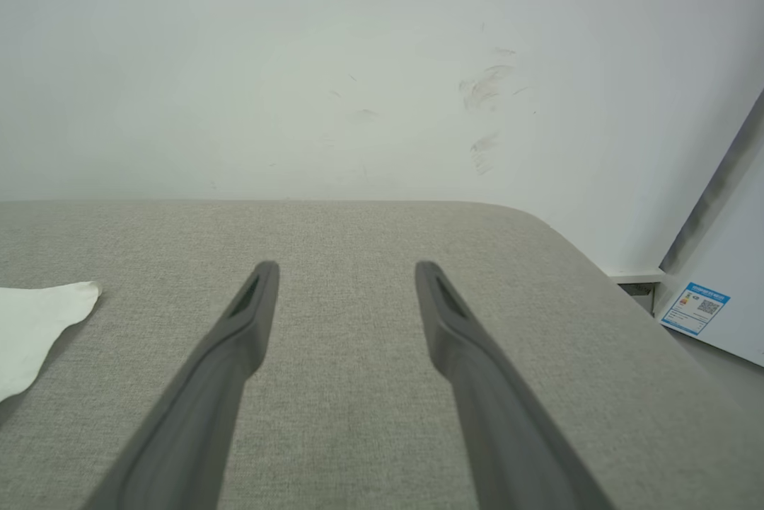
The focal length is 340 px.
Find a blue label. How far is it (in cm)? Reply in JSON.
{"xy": [699, 307], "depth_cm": 66.5}
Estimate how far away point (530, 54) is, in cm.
53.5
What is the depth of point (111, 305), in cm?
24.7
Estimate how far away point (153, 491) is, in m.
0.051
